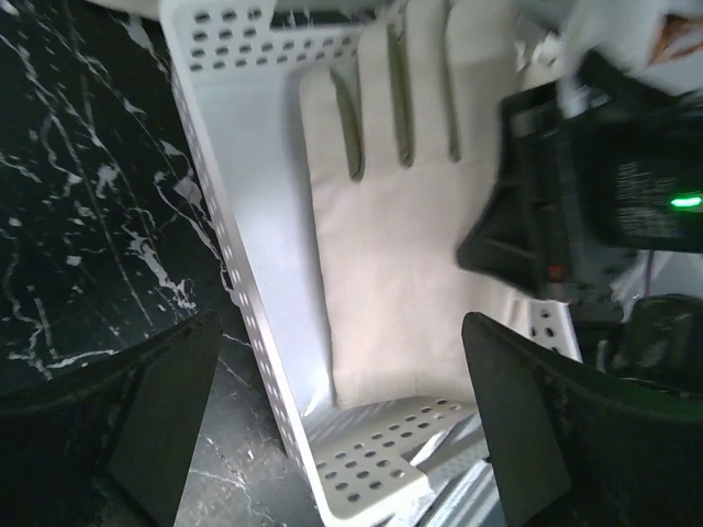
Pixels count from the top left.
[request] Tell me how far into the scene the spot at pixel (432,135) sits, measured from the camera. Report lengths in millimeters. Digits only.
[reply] 253
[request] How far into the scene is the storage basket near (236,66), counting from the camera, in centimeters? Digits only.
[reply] 27.5
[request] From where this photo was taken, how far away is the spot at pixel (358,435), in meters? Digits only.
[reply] 0.296
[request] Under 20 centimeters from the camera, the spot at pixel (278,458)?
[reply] no
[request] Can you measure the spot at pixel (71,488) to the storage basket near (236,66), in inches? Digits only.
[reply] 10.4
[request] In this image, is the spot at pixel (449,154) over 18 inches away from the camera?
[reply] no
